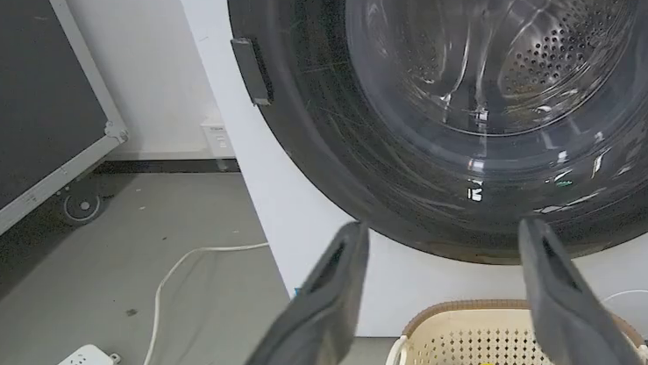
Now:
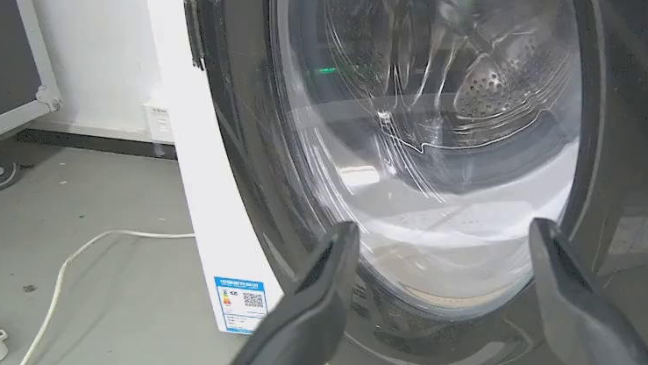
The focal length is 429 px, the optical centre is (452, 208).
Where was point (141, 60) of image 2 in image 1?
[192, 82]
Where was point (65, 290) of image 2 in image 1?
[163, 310]
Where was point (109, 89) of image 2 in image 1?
[167, 114]
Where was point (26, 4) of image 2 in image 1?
[80, 47]
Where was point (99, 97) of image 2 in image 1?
[160, 123]
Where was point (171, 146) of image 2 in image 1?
[232, 160]
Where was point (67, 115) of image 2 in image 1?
[134, 144]
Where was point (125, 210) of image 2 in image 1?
[202, 227]
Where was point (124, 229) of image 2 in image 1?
[205, 246]
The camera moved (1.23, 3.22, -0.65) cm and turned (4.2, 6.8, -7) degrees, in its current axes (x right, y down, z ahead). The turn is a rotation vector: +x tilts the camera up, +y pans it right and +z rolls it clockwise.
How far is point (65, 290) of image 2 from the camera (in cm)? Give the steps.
Match in image 1: (163, 310)
Lens distortion: too large to triangulate
Depth by eye ~ 71.6 cm
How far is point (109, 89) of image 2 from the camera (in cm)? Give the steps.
Match in image 1: (167, 114)
Lens distortion: too large to triangulate
Depth by eye ~ 100.8 cm
